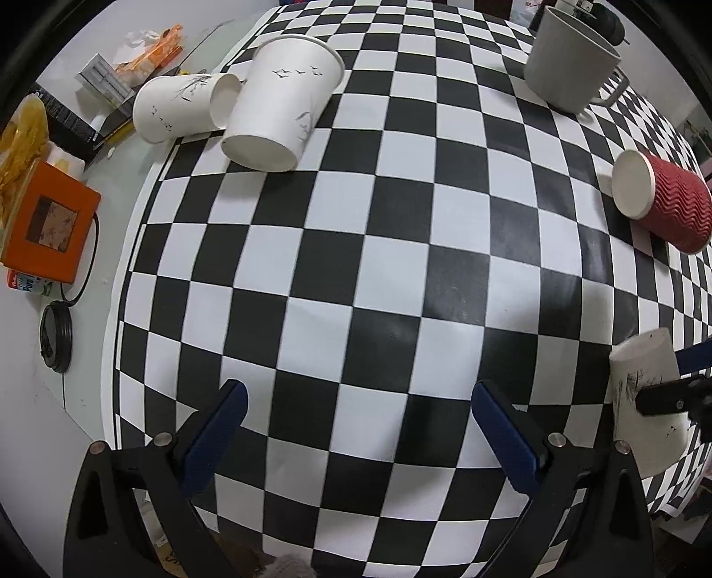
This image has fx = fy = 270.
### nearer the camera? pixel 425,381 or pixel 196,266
pixel 425,381

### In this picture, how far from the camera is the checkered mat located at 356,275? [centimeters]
16.0

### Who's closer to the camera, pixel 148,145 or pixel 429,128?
pixel 429,128

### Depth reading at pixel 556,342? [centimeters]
14.2

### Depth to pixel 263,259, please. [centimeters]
16.7

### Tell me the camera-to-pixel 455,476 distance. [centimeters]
13.7

